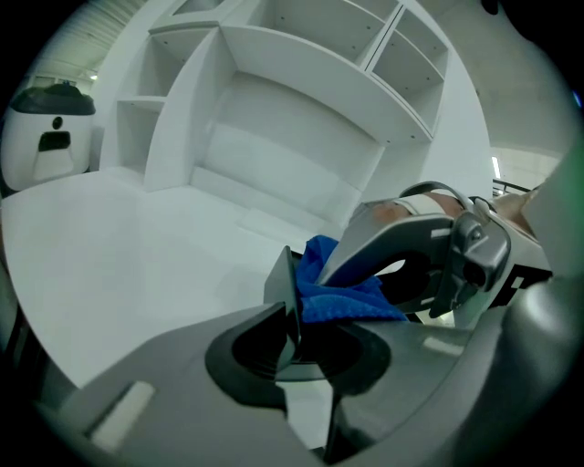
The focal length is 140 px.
Point column 370, row 158 lies at roughly 20.1 inches from the camera.
Of the two, point column 239, row 261 and point column 241, row 125, the one nearest the camera is point column 239, row 261.
Measured point to point, point column 247, row 262 and point column 370, row 158 are 24.9 inches apart.
The segment joining point column 239, row 261 and point column 285, row 157 has a length of 17.1 inches.
Point column 257, row 262 is at a depth of 10.4 inches.
